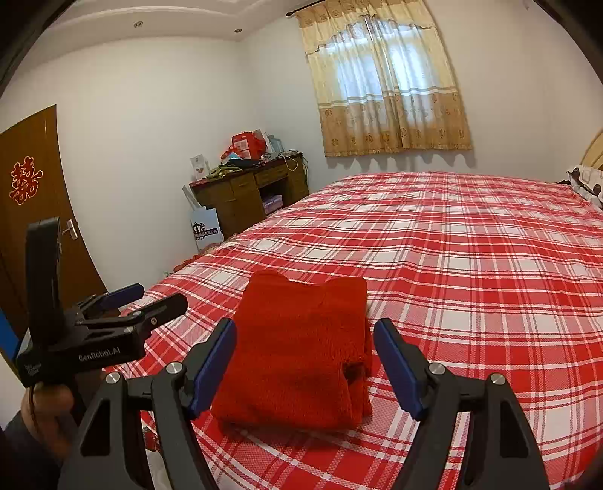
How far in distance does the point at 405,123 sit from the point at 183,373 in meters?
2.149

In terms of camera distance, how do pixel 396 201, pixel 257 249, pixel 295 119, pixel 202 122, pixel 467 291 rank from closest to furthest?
1. pixel 467 291
2. pixel 257 249
3. pixel 396 201
4. pixel 202 122
5. pixel 295 119

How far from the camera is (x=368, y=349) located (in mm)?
265

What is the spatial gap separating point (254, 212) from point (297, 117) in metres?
1.204

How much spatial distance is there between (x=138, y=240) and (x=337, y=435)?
2003 mm

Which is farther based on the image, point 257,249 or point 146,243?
point 146,243

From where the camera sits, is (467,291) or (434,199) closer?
(467,291)

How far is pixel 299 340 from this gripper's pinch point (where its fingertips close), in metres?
0.157

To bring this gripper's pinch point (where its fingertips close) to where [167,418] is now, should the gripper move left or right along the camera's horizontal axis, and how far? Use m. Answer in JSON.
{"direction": "left", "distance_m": 0.046}

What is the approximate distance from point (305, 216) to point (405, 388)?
2.536 feet

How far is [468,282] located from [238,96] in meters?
2.764

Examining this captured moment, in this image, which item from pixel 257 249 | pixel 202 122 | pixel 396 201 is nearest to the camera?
pixel 257 249

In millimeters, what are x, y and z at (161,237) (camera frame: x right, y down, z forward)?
(-1252, -184, 1726)

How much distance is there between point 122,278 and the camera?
1457mm

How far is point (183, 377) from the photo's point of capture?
2.91 inches

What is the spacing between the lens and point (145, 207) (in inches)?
61.51

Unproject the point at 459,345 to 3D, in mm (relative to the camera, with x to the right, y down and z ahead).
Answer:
(202, 114, 237)

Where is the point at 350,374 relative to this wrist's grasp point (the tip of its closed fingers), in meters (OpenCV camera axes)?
(0.049, 0.092, 0.100)

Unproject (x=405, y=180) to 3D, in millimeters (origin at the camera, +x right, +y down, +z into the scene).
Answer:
(524, -405, 1075)

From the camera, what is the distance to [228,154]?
2.091 metres

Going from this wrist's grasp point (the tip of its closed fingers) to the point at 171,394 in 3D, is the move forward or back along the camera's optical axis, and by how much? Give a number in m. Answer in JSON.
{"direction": "back", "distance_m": 0.067}

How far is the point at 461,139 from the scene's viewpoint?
1.390 meters

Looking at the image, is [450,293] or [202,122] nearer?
[450,293]

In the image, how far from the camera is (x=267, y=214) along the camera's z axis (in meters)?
2.135

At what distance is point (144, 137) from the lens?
4.605 feet

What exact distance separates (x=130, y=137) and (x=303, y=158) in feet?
5.975

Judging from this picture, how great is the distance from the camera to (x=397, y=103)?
1537 millimetres
